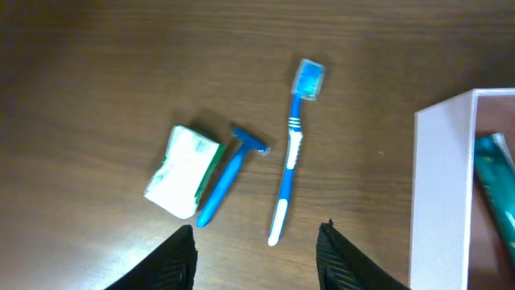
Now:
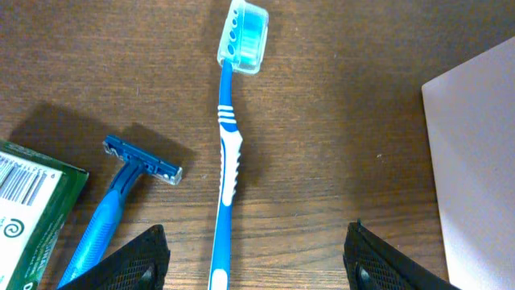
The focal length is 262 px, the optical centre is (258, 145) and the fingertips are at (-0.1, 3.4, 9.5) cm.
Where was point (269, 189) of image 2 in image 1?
[314, 164]
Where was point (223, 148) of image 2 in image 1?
[289, 140]
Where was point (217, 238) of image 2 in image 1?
[283, 184]
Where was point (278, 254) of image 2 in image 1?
[315, 198]
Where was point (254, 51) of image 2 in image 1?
[313, 88]
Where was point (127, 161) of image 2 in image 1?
[244, 141]
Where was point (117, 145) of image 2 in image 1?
[239, 133]
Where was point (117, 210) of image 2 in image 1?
[240, 165]
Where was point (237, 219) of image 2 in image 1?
[295, 177]
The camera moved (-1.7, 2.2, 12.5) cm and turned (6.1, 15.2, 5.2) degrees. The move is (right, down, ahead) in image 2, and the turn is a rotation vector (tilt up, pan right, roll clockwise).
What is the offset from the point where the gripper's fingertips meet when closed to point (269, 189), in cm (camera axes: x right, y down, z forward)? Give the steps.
Same point in image 1: (314, 164)
Lens distortion: small
Without the rotation = (314, 164) rotated by (-6.1, -15.2, -5.2) degrees = (247, 190)
Parallax in x = 247 − 269 = -22 px
Pixels from centre = 247 − 258 = -11 px
Depth = (focal length × move right − pixels from centre × move ahead) / parallax = (262 × (-1.7) − (-11) × 12.5) / (-22) = (-445.4 − (-137.5)) / (-22) = -307.9 / (-22) = 14.0 cm
Right of the camera = (x − centre x) × depth / focal length = (269 − 258) × 14.0 / 262 = 0.6 cm
Down from the camera = (y − centre y) × depth / focal length = (189 − 145) × 14.0 / 262 = 2.4 cm
From the fingertips = (right, down, depth) − fingertips = (0.6, 2.4, 14.0) − (-0.1, 3.4, 9.5) = (0.7, -1.0, 4.5) cm
Between the fingers? no
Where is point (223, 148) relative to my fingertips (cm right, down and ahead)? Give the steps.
Same point in image 1: (289, 140)
Lens distortion: small
Without the rotation = (289, 140) rotated by (-6.1, -15.2, -5.2) degrees = (220, 168)
Parallax in y = 168 − 148 = 20 px
Pixels from centre = 168 − 145 = 23 px
Depth = (focal length × move down − pixels from centre × move ahead) / parallax = (262 × 2.2 − 23 × 12.5) / 20 = (576.4 − 287.5) / 20 = 288.9 / 20 = 14.4 cm
Right of the camera = (x − centre x) × depth / focal length = (223 − 258) × 14.4 / 262 = -1.9 cm
Down from the camera = (y − centre y) × depth / focal length = (148 − 145) × 14.4 / 262 = 0.2 cm
From the fingertips = (right, down, depth) − fingertips = (-1.9, 0.2, 14.4) − (-0.1, 3.4, 9.5) = (-1.8, -3.2, 4.9) cm
Between the fingers? no
